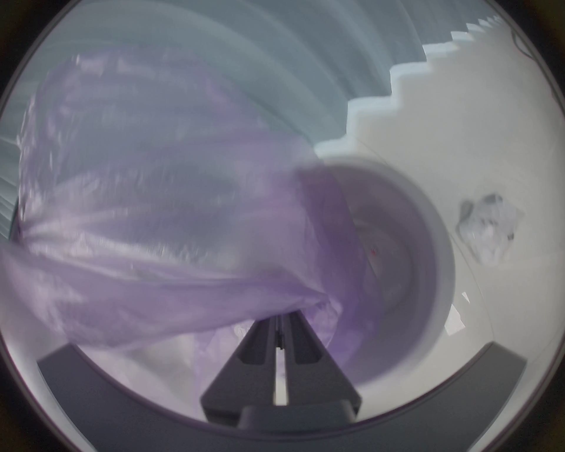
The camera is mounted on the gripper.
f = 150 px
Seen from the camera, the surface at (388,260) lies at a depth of 26 centimeters.
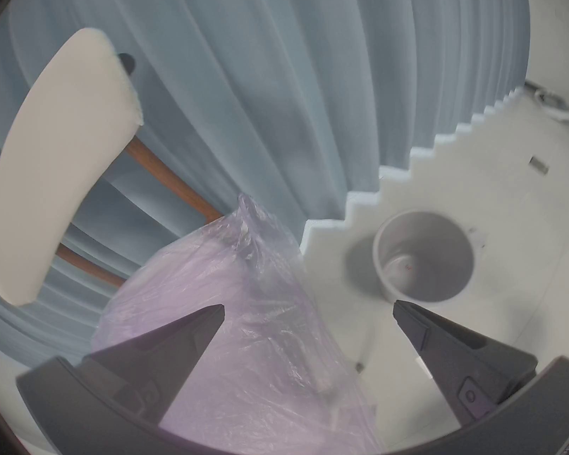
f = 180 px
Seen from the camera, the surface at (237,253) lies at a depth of 22 centimeters.
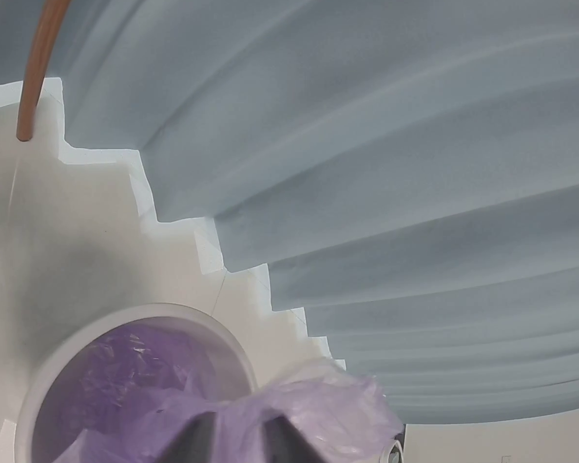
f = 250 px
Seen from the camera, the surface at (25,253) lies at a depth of 23 centimeters.
